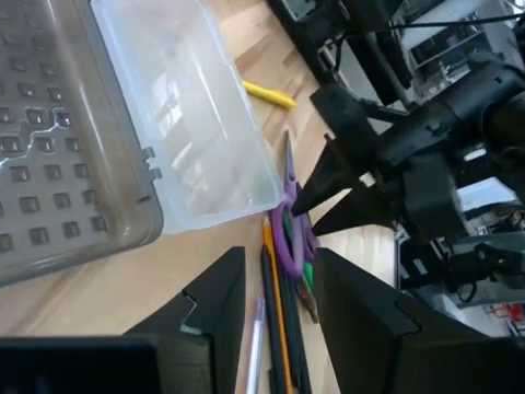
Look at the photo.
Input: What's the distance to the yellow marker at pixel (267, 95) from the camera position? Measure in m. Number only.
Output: 0.430
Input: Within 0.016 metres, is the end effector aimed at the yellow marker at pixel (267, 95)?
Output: No
